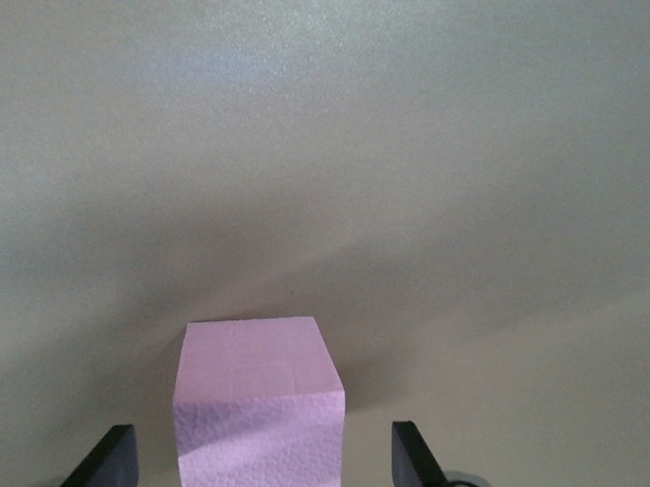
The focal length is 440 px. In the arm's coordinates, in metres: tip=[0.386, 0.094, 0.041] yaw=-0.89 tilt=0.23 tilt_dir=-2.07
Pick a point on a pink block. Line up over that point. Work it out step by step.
Pink block: pixel (258, 437)
Going straight down, the gripper lands at: (265, 428)
Error right in the image ≈ -0.004 m
Error up in the image ≈ 0.008 m (measured parallel to the ground, though from here the point appears below the landing spot)
Image right, in the arm's axes = (cos(yaw), sin(yaw)) = (cos(-0.89), sin(-0.89)) = (0.629, -0.777)
Image up, in the arm's axes = (-sin(yaw), cos(yaw)) = (0.777, 0.629)
Move = error right × image right + error up × image up = -0.004 × (0.629, -0.777) + 0.008 × (0.777, 0.629) = (0.004, 0.008) m
New position = tip + move = (0.386, 0.094) + (0.004, 0.008) = (0.390, 0.102) m
Distance to move = √(0.004² + 0.008²) = 0.009 m
Lined up to begin with (within 0.02 m)? 0.009 < 0.02, so yes
